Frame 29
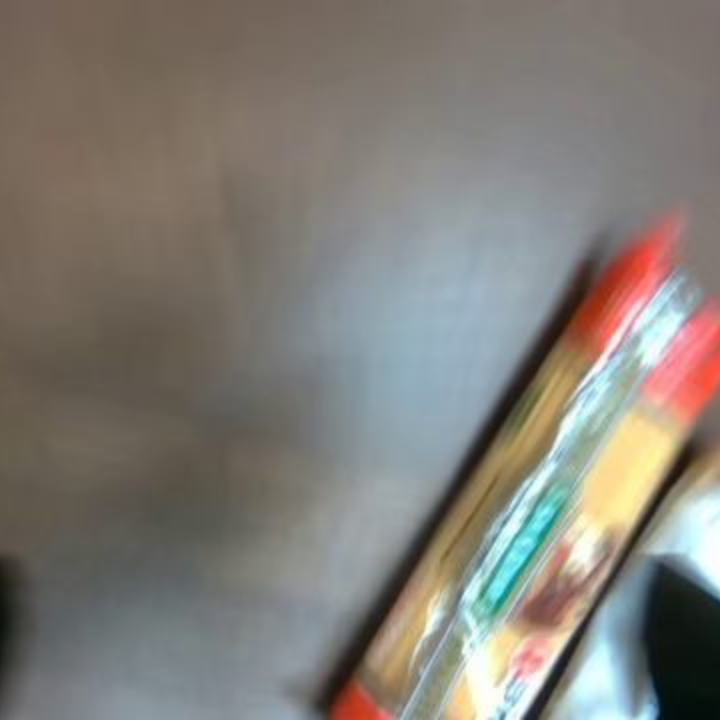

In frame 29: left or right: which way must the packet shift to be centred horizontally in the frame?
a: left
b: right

a: left

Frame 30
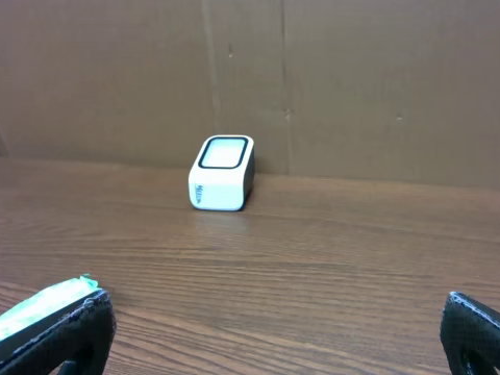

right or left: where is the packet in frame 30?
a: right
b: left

b: left

